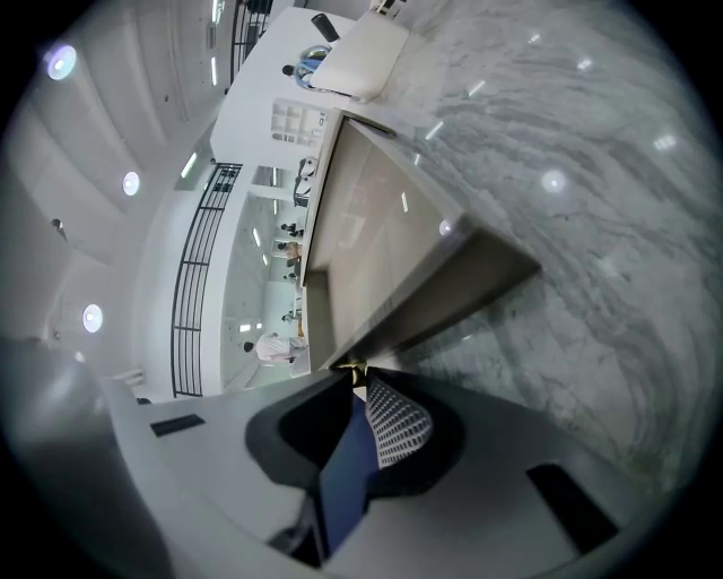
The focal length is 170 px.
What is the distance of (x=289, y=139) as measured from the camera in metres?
3.051

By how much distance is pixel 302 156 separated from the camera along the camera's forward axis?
3583 mm

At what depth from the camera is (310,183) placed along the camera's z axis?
11.645 feet

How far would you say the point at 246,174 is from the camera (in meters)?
3.621

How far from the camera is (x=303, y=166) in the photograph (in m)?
3.580

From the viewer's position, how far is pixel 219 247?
3.195 metres

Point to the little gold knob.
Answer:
[354, 370]

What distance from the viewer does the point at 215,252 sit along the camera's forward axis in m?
3.140

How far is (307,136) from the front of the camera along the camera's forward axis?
3025 millimetres
